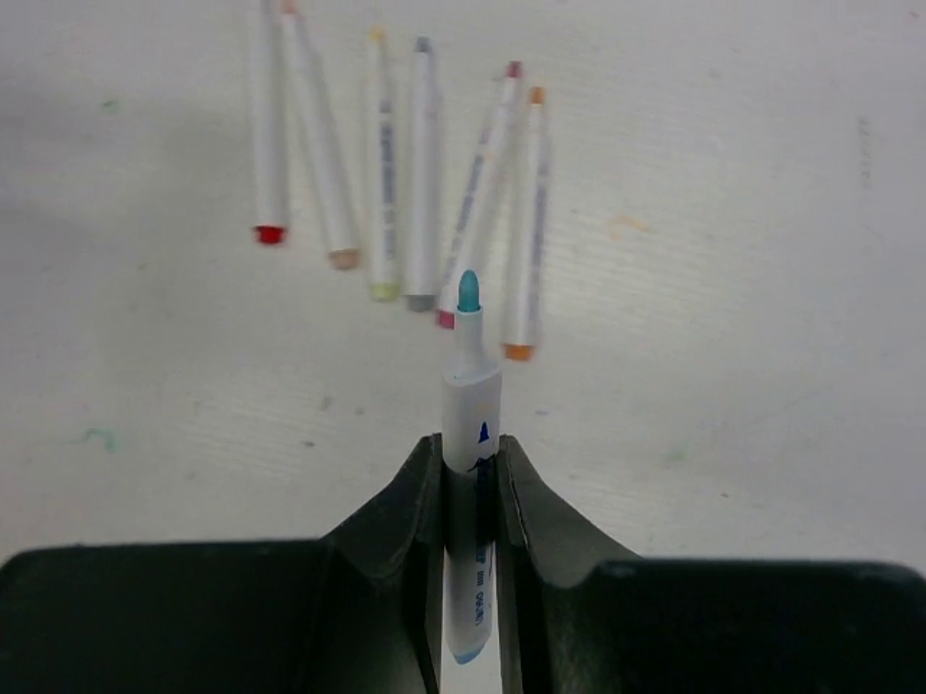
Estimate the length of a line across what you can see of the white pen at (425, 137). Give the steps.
Physical size: about 11.2 cm
Endpoints: (419, 311), (429, 41)
Size in pixels = sqrt((429 - 419)^2 + (311 - 41)^2) = 270 px
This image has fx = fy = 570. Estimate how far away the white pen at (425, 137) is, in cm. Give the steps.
Distance from the camera = focal length * physical size / size in pixels = 570 * 11.2 / 270 = 23.6 cm
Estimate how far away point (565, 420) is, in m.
0.249
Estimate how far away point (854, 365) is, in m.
0.242
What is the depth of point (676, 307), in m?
0.242
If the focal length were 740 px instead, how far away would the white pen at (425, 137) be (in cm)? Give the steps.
Distance from the camera = focal length * physical size / size in pixels = 740 * 11.2 / 270 = 30.7 cm
